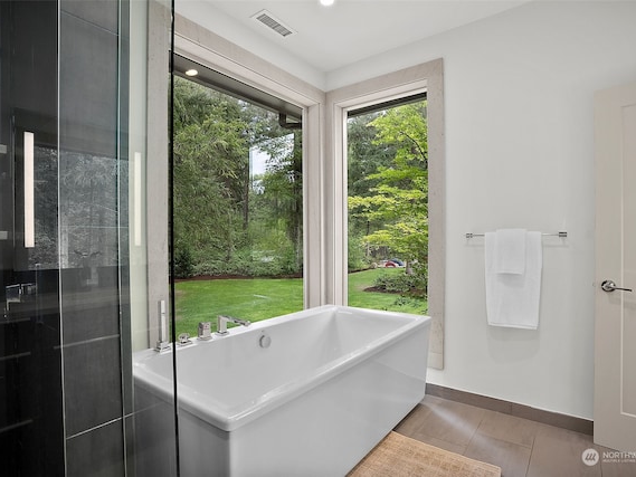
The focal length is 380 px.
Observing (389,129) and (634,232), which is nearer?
(634,232)

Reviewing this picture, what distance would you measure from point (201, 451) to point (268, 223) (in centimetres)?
200

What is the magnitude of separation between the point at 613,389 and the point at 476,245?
1.09 m

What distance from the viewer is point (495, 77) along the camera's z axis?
2645 mm

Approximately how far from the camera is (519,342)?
254 centimetres

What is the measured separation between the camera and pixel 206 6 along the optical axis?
2393 mm

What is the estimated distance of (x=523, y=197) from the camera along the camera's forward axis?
8.29ft

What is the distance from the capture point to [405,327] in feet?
7.83

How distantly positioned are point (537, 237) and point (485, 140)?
0.75 metres

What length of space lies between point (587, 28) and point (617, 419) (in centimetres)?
228

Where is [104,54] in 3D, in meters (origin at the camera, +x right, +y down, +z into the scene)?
(-0.38, -0.33, 0.67)

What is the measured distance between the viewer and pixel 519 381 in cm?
253

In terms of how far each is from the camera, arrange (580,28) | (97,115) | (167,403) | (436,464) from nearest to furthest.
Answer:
(97,115) → (167,403) → (436,464) → (580,28)

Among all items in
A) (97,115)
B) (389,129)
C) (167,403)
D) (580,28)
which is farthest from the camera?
(389,129)

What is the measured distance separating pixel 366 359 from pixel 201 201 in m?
1.50

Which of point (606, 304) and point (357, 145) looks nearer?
point (606, 304)

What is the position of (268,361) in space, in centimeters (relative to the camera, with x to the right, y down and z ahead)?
(-32, 79, 244)

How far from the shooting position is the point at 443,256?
2.83 metres

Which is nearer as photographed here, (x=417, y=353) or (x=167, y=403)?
(x=167, y=403)

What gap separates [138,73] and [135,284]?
0.42 metres

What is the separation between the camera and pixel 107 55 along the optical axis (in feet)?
2.22

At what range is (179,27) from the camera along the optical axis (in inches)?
88.0

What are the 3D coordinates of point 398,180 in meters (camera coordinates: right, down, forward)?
(0.68, -0.49, 3.22)
